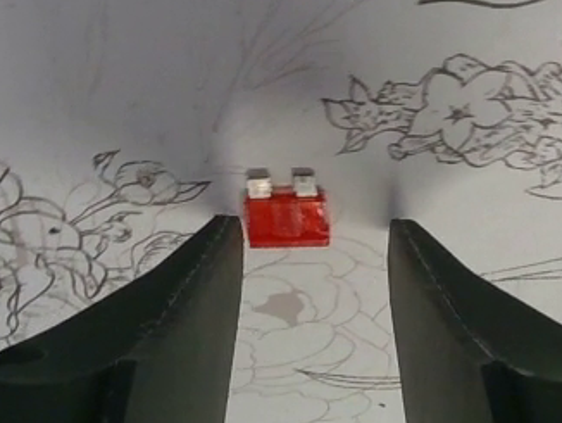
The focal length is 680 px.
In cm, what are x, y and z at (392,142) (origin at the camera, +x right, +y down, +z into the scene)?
(2.3, -1.5, 14.0)

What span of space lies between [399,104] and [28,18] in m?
0.073

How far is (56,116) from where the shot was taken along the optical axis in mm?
143

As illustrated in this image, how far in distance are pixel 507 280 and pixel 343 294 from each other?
0.041 m

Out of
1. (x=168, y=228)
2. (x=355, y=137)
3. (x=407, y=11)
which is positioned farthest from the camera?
(x=168, y=228)

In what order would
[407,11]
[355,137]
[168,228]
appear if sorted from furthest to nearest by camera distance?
1. [168,228]
2. [355,137]
3. [407,11]

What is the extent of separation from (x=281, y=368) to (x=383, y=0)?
0.378 ft

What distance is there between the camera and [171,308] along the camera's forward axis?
94 millimetres

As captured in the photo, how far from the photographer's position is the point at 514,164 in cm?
14.1

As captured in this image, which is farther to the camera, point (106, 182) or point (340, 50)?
point (106, 182)

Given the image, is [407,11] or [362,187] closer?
[407,11]

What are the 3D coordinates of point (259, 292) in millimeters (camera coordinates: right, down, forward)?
(-5, 20, 176)

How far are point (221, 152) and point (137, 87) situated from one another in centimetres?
2.3

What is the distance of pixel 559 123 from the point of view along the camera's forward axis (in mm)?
133

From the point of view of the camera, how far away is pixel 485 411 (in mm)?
61

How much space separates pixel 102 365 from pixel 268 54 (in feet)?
0.245

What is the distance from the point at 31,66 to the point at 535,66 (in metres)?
0.099

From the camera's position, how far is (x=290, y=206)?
148 millimetres

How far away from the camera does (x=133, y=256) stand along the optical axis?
0.560 ft

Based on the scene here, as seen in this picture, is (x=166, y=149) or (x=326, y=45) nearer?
(x=326, y=45)

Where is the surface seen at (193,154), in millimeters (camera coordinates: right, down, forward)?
(-19, -13, 147)

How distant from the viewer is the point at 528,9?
0.383ft

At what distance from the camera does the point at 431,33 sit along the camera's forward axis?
122 mm
